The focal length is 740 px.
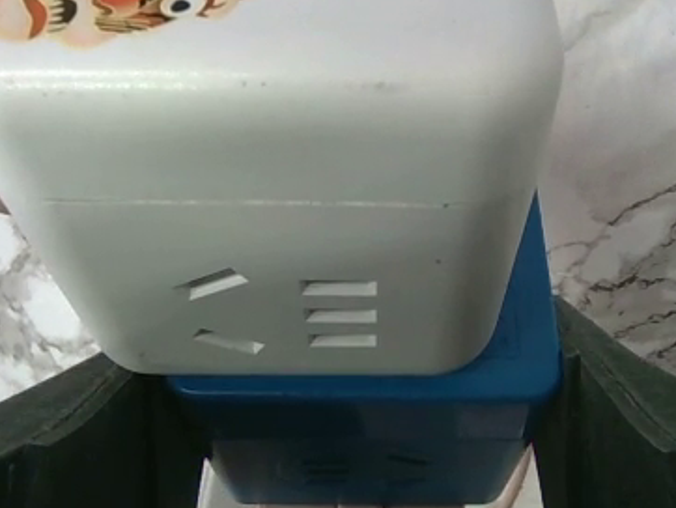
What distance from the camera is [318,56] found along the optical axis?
0.207ft

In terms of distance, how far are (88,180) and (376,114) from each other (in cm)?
2.8

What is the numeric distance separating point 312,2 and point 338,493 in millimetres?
105

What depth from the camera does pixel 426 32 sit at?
0.209 feet

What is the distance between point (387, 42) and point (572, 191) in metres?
0.192

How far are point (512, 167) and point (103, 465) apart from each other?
6.2cm

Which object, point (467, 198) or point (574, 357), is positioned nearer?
point (467, 198)

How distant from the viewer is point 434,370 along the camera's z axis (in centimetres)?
10.3

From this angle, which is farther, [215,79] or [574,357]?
[574,357]

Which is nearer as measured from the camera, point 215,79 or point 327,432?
point 215,79

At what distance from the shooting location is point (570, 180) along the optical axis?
240mm

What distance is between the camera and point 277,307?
0.089m

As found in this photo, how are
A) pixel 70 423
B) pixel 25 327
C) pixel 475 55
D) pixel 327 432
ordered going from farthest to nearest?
1. pixel 25 327
2. pixel 327 432
3. pixel 70 423
4. pixel 475 55

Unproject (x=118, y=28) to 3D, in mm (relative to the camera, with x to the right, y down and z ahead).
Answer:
(-20, -20, 66)

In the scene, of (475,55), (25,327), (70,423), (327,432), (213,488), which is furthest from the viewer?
(25,327)

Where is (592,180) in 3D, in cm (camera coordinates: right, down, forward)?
(8.4, -2.4, 23.5)

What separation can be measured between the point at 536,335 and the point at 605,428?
21mm

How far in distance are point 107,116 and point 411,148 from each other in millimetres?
27

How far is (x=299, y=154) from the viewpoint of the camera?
67mm

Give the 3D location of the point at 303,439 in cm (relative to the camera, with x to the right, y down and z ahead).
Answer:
(-0.5, 3.0, 12.3)

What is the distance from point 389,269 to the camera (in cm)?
8.1

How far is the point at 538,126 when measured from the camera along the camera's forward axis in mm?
65

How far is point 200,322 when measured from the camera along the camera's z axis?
92 mm
